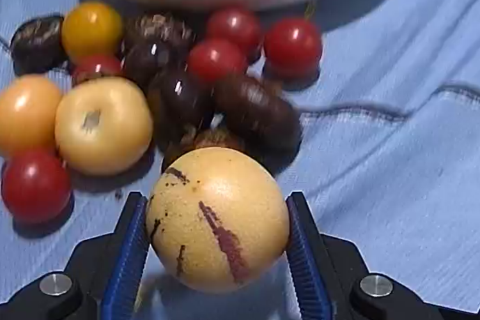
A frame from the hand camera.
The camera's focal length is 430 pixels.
Q1. Tell me how wide the melon is. Report lengths in centimeters.
A1. 3.7

